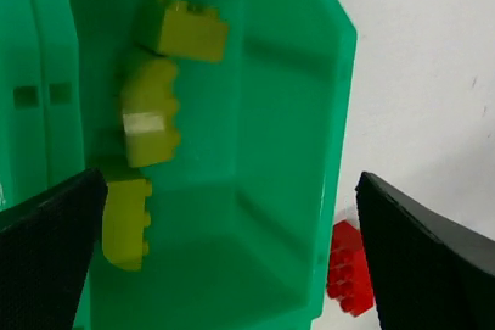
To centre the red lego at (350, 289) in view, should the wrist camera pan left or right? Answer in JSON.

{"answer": "right"}

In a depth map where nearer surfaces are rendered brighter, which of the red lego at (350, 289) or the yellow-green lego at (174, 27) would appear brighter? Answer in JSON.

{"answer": "the yellow-green lego"}

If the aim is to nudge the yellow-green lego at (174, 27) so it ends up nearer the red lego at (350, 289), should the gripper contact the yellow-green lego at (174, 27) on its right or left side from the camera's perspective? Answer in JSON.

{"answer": "left"}

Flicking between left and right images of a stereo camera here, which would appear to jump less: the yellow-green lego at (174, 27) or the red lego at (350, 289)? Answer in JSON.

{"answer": "the red lego"}

